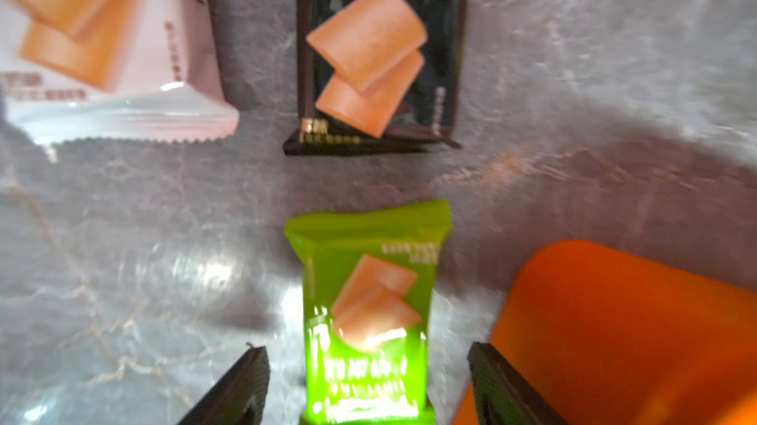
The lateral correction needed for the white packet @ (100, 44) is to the left.
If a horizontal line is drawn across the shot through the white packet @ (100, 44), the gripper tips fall below it.
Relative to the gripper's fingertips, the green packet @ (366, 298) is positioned 0.1 centimetres to the left, 1.8 centimetres up and 0.8 centimetres forward.
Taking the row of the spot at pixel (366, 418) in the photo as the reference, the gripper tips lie above it.
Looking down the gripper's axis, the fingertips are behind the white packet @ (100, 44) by 1.2 centimetres.
